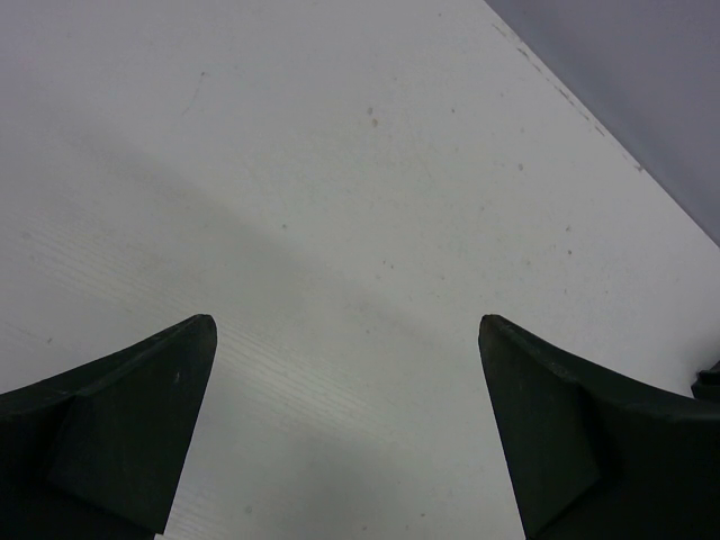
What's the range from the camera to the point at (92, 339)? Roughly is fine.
approximately 25 centimetres

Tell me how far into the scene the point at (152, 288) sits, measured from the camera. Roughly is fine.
approximately 27 centimetres

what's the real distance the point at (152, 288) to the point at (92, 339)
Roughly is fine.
approximately 4 centimetres

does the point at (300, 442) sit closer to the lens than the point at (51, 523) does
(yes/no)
no

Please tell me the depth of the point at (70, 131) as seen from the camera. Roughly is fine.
approximately 27 centimetres

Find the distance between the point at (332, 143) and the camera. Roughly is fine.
approximately 36 centimetres

